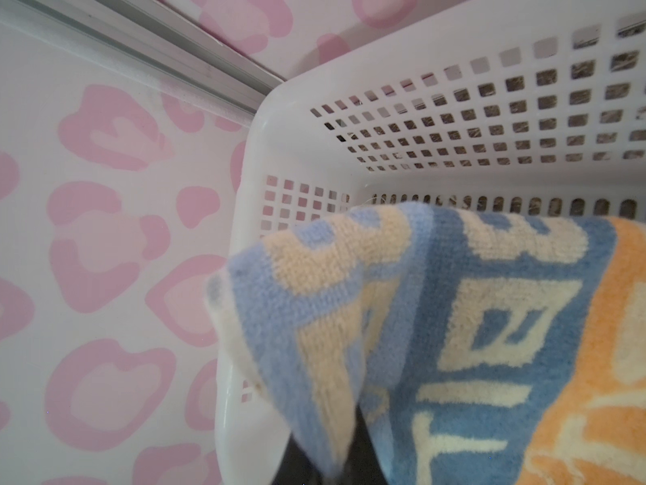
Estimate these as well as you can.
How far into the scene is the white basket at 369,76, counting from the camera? 13.4 cm
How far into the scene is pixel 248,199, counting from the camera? 19.7 cm
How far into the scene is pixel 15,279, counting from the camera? 15.8 cm
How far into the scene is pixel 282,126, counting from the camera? 18.8 cm
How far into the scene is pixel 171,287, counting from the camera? 21.6 cm
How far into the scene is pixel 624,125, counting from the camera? 11.2 cm
